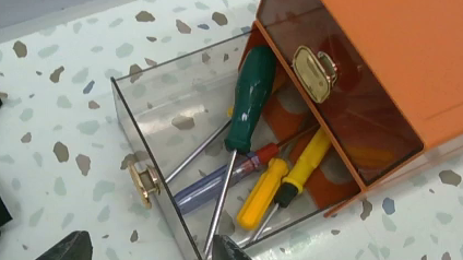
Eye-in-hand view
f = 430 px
[request] Measured horizontally, which side edge of the photo is a shorter distance from the brass latch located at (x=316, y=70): right or left?
[reply] right
[request] If the image were cropped to keep only x < width / 2, would the brass latch be cut out?
[reply] yes
[request] Sweeping upward from the bottom border of the picture, would the brass latch be reached before the yellow handle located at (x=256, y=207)?
[reply] no
